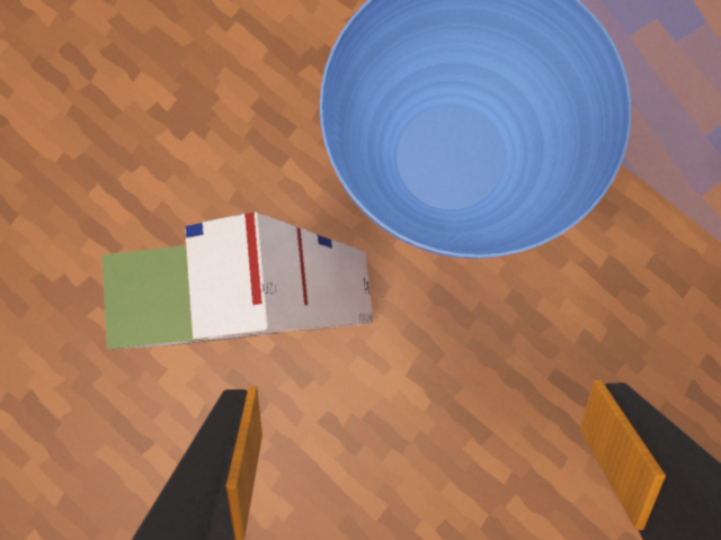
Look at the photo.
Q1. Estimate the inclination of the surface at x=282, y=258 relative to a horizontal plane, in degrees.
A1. 72 deg

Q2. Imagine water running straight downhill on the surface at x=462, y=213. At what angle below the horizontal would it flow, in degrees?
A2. 44 deg

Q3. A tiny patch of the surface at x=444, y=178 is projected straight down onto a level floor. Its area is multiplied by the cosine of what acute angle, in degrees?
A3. 0 deg

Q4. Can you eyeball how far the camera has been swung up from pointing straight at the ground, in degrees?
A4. 7 deg

